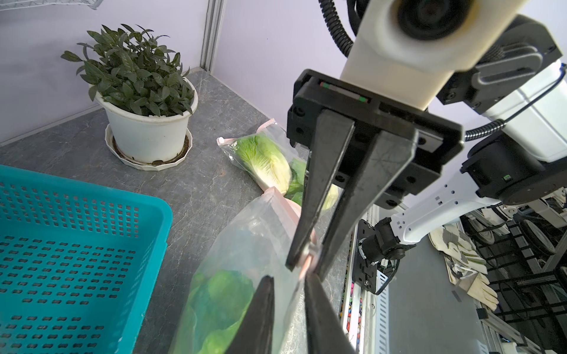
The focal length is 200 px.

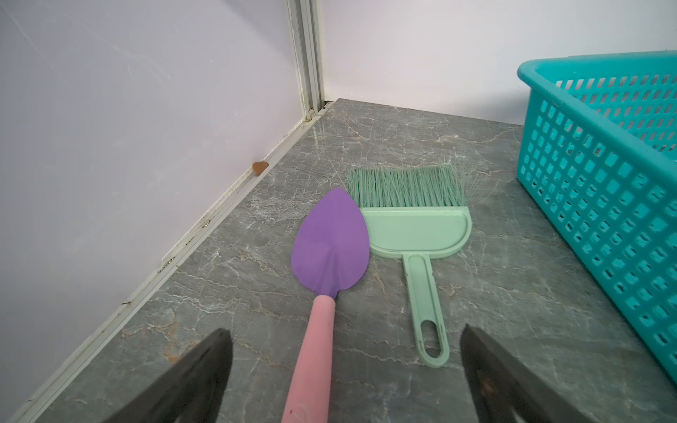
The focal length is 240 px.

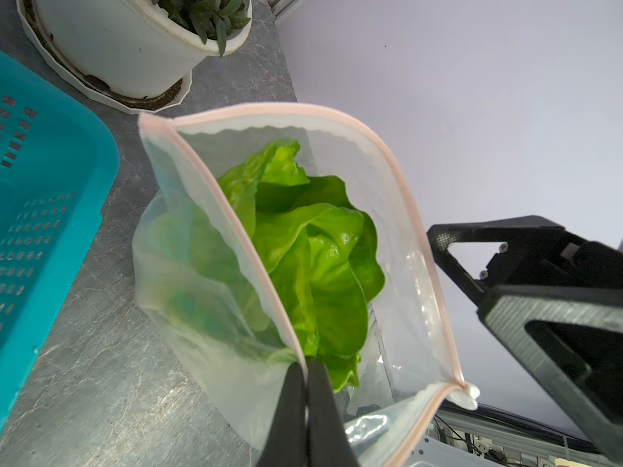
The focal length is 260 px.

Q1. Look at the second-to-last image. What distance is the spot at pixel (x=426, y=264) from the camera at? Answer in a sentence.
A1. The camera sees the spot at pixel (x=426, y=264) at a depth of 8.1 inches.

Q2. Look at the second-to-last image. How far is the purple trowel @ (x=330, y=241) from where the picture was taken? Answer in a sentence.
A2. From the lens, the purple trowel @ (x=330, y=241) is about 8.9 inches away.

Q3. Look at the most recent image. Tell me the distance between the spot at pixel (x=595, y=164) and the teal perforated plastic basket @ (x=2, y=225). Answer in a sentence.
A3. Measured point to point, the spot at pixel (x=595, y=164) and the teal perforated plastic basket @ (x=2, y=225) are 29.4 inches apart.

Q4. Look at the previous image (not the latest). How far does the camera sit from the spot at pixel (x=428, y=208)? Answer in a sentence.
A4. The distance between the lens and the spot at pixel (x=428, y=208) is 9.5 inches.

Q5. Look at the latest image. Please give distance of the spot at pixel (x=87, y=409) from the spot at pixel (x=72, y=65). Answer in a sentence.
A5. The distance from the spot at pixel (x=87, y=409) to the spot at pixel (x=72, y=65) is 12.2 inches.

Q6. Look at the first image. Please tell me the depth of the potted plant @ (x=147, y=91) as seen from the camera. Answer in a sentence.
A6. The z-distance from the camera to the potted plant @ (x=147, y=91) is 13.6 inches.

